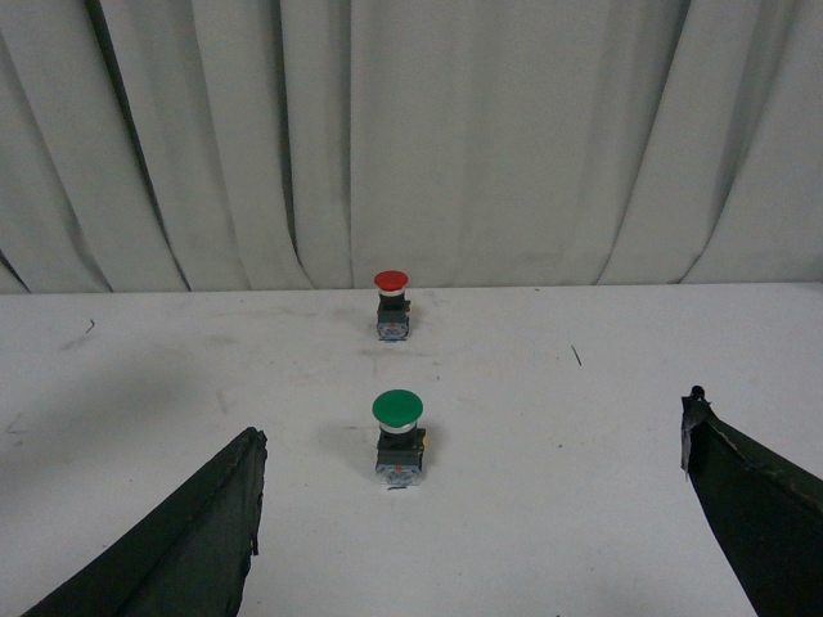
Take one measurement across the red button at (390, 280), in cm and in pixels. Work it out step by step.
Physical size ≈ 3.7 cm
Edges: (374, 280), (408, 280)
Size in the image = 408 - 374 = 34 px
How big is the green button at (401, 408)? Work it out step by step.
Physical size ≈ 3.6 cm
Edges: (373, 408), (422, 408)
Size in the image = 422 - 373 = 49 px
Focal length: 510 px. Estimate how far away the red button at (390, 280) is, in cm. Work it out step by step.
Distance = focal length · physical size / size in the image = 510 · 3.7 / 34 = 55.5 cm
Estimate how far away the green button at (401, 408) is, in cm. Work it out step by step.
Distance = focal length · physical size / size in the image = 510 · 3.6 / 49 = 37.5 cm
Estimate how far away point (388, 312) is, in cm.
57.4
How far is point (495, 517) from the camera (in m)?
0.390
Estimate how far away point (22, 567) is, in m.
0.363
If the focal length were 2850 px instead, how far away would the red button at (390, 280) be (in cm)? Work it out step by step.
Distance = focal length · physical size / size in the image = 2850 · 3.7 / 34 = 310.1 cm
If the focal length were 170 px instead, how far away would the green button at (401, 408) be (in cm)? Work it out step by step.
Distance = focal length · physical size / size in the image = 170 · 3.6 / 49 = 12.5 cm
